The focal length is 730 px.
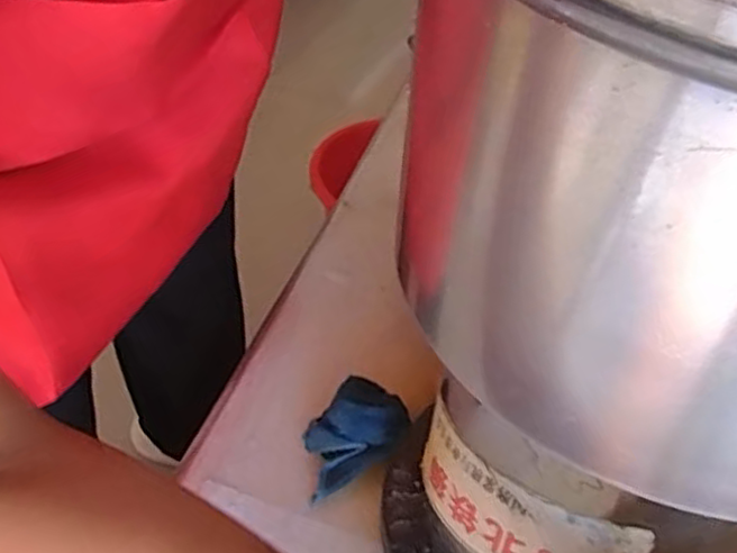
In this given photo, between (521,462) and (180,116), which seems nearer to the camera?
(521,462)

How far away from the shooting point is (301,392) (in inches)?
23.77

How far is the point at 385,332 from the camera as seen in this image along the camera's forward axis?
0.656m

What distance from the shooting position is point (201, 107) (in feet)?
1.754

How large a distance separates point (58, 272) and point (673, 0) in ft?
1.539

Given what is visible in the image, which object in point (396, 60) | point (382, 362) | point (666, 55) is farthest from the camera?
point (396, 60)

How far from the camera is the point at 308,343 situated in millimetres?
645

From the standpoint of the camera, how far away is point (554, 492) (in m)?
0.308

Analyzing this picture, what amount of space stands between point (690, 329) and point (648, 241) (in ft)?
0.114

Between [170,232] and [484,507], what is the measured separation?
0.362 metres

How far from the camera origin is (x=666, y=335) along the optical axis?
0.839 feet

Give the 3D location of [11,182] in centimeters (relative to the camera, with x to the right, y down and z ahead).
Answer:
(-23.2, -6.1, 47.4)

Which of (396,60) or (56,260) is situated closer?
(56,260)

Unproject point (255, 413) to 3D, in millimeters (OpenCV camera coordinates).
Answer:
(-91, 110, 586)

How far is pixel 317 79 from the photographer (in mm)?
2265

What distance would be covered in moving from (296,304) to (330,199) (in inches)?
20.28

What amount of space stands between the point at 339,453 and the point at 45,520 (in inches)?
12.39

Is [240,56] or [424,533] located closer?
[424,533]

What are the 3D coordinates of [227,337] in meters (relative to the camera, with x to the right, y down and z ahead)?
(-0.173, 0.075, 0.896)

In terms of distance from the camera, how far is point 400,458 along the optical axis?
0.497 meters

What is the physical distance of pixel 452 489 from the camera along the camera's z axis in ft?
1.273

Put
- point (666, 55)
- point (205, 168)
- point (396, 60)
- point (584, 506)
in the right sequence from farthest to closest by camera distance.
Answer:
point (396, 60) → point (205, 168) → point (584, 506) → point (666, 55)

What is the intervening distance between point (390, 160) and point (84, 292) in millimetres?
398
